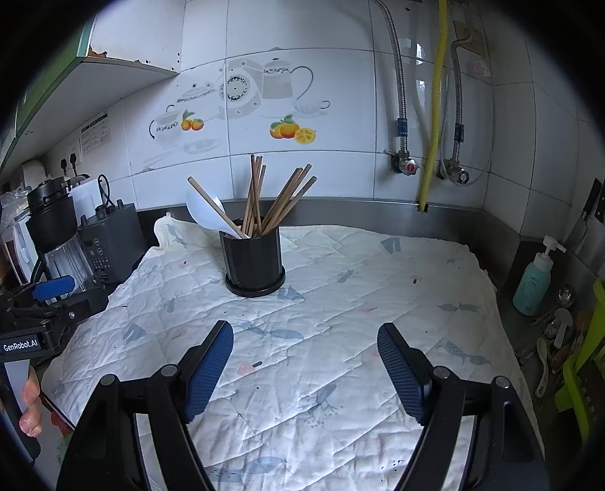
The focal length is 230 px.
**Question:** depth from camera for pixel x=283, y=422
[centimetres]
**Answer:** 19.9 centimetres.

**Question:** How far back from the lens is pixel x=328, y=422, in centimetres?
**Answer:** 19.8 centimetres.

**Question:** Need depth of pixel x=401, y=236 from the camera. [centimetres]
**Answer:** 49.7 centimetres.

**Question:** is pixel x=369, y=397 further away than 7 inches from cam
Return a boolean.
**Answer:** True

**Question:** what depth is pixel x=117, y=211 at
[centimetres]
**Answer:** 40.4 centimetres.

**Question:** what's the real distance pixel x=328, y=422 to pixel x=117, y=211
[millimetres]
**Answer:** 578 millimetres.

